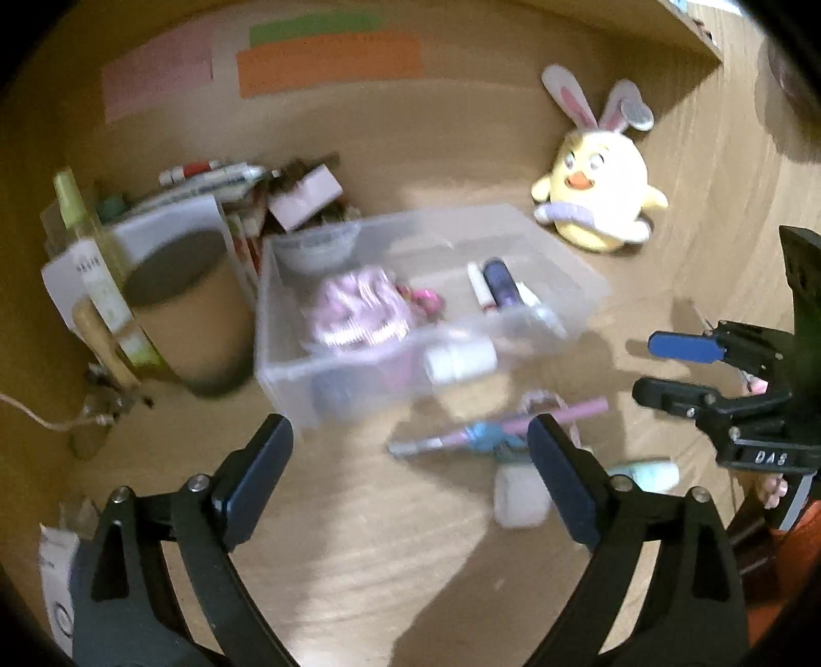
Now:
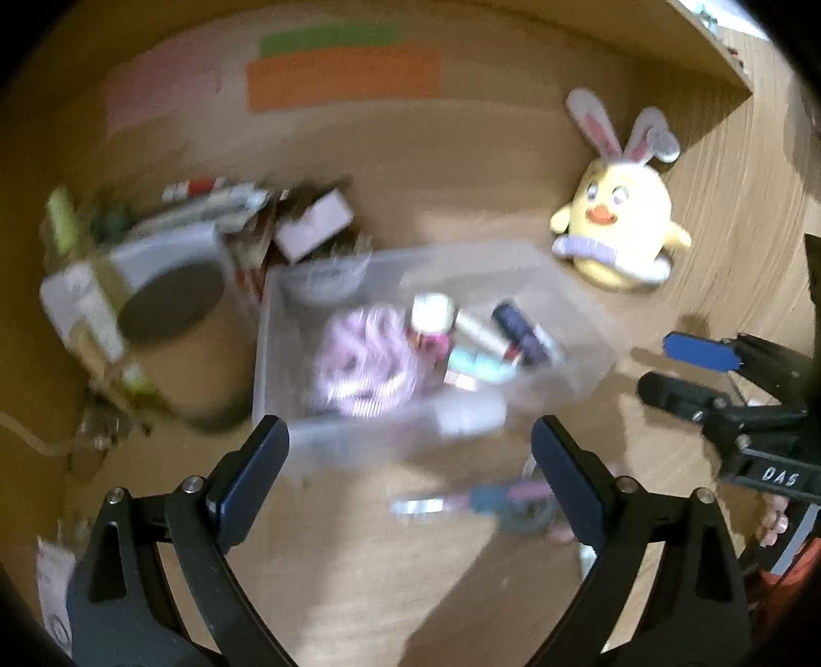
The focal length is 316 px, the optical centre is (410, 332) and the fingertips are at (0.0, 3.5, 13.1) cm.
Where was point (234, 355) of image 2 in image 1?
[234, 319]
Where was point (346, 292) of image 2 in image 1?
[338, 258]
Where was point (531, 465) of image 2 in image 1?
[526, 404]
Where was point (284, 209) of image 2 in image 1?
[276, 185]
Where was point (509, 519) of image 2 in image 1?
[508, 454]
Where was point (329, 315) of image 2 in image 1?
[323, 277]
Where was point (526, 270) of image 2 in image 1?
[511, 236]
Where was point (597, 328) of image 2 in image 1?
[581, 286]
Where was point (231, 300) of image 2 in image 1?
[230, 266]
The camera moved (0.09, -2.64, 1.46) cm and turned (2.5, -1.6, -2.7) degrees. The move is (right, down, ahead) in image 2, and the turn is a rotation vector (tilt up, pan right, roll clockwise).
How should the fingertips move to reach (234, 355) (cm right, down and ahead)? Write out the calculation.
Match in image 1: (234, 319)
Lens distortion: too large to triangulate
Depth by eye: about 20.1 cm
Right of the camera: about -12.6 cm
Down from the camera: about 1.7 cm
From the fingertips = (right, down, depth) - fingertips = (-12.6, 1.7, 20.1) - (0.0, 3.5, 13.1) = (-12.6, -1.8, 7.0) cm
Between the fingers? no
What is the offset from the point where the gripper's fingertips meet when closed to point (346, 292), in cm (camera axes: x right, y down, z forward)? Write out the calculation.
Match in image 1: (338, 258)
Lens distortion: too large to triangulate
Depth by eye: about 28.9 cm
Right of the camera: about -6.0 cm
Down from the camera: about -3.7 cm
From the fingertips = (right, down, depth) - fingertips = (-6.0, -3.7, 28.9) - (0.0, 3.5, 13.1) = (-6.0, -7.2, 15.8) cm
Between the fingers? no
